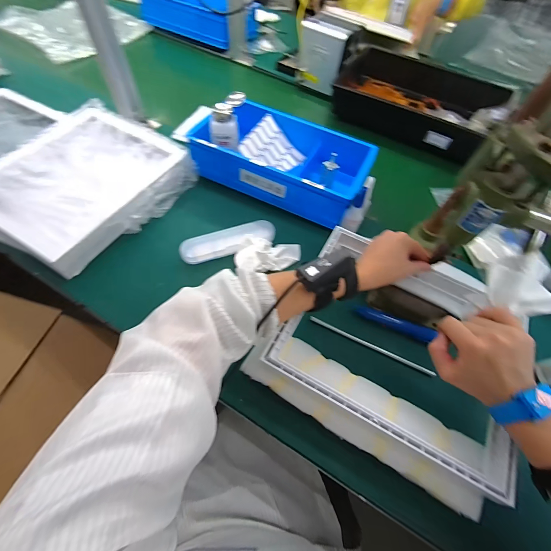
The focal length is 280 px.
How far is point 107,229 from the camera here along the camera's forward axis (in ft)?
1.646

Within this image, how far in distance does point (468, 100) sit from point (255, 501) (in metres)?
1.387

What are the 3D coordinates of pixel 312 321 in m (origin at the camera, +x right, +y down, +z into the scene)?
(0.062, 0.077, 0.478)

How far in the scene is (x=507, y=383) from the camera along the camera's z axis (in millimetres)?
315

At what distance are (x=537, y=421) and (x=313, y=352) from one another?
0.259 metres

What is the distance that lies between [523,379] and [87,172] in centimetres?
75.5

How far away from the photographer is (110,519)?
17.2 cm

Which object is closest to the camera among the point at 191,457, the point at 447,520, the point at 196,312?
the point at 191,457

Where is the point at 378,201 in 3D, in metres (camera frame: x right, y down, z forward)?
(0.362, -0.261, 0.999)

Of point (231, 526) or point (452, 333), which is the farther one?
point (231, 526)

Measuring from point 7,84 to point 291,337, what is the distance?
1.036 meters

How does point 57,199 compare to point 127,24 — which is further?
point 127,24

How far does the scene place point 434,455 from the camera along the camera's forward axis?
33.8cm

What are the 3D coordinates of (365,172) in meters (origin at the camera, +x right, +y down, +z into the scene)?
(0.175, -0.200, 0.550)

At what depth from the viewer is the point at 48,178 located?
1.784 ft

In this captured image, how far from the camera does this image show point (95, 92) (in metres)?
0.890

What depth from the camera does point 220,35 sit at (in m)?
0.858

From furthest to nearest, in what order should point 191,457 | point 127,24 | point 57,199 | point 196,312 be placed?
point 127,24 → point 57,199 → point 196,312 → point 191,457

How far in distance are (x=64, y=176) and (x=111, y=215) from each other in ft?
0.498

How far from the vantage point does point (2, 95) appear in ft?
2.243

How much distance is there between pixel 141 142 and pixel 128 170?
8.1 centimetres

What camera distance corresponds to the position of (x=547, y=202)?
355 millimetres

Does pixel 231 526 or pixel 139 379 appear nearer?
pixel 139 379
